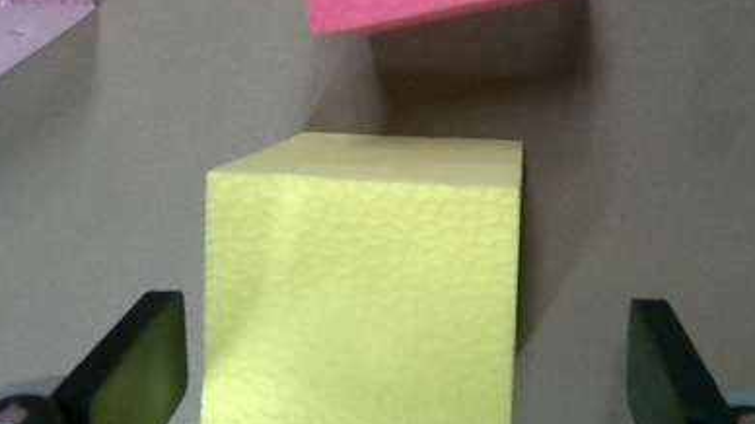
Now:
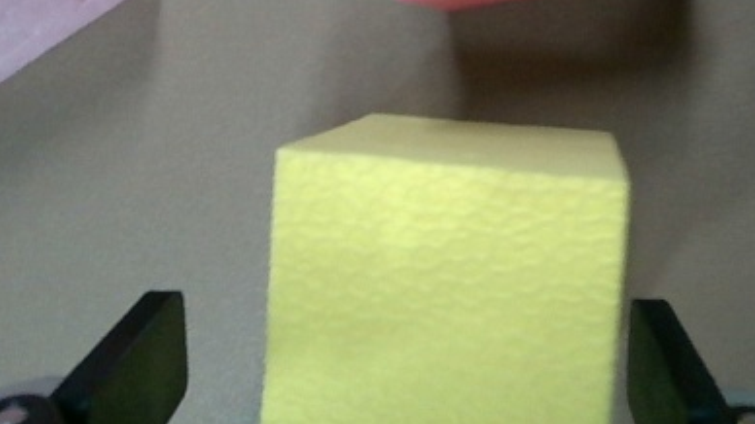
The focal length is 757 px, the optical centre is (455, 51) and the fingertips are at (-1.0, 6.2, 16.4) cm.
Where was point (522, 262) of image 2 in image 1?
[429, 263]
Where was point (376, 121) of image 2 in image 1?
[302, 140]
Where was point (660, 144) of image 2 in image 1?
[566, 151]
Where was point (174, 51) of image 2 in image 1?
[112, 79]
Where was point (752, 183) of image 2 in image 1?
[649, 182]
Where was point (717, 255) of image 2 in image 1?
[620, 249]
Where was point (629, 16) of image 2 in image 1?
[534, 34]
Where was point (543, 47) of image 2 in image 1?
[458, 65]
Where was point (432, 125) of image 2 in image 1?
[355, 141]
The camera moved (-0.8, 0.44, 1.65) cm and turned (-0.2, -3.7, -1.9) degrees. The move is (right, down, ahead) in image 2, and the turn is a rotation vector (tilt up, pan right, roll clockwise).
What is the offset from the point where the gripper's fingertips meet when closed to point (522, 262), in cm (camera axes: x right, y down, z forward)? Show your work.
Same point in image 1: (429, 263)
Lens distortion: small
Corrected for the turn = (429, 263) rotated by (0.2, 3.7, 1.9) degrees = (471, 260)
Parallax in x = 471 - 522 = -51 px
Pixels from centre = 471 - 455 = 16 px
Depth = (focal length * move right - pixels from centre * move ahead) / parallax = (757 * (-0.8) - 16 * 1.65) / (-51) = (-605.6 - 26.4) / (-51) = -632 / (-51) = 12.4 cm
Right of the camera = (x - centre x) * depth / focal length = (522 - 455) * 12.4 / 757 = 1.1 cm
Down from the camera = (y - centre y) * depth / focal length = (262 - 51) * 12.4 / 757 = 3.5 cm
From the fingertips = (right, down, depth) - fingertips = (1.1, 3.5, 12.4) - (-1.0, 6.2, 16.4) = (2.1, -2.7, -4.0) cm
Between the fingers? no
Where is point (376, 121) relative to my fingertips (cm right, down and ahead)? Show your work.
Same point in image 1: (302, 140)
Lens distortion: small
Corrected for the turn = (302, 140) rotated by (0.2, 3.7, 1.9) degrees = (350, 132)
Parallax in x = 350 - 376 = -26 px
Pixels from centre = 350 - 455 = -105 px
Depth = (focal length * move right - pixels from centre * move ahead) / parallax = (757 * (-0.8) - (-105) * 1.65) / (-26) = (-605.6 - (-173.25)) / (-26) = -432.35 / (-26) = 16.6 cm
Right of the camera = (x - centre x) * depth / focal length = (376 - 455) * 16.6 / 757 = -1.7 cm
Down from the camera = (y - centre y) * depth / focal length = (121 - 51) * 16.6 / 757 = 1.5 cm
From the fingertips = (right, down, depth) - fingertips = (-1.7, 1.5, 16.6) - (-1.0, 6.2, 16.4) = (-0.7, -4.7, 0.2) cm
Between the fingers? no
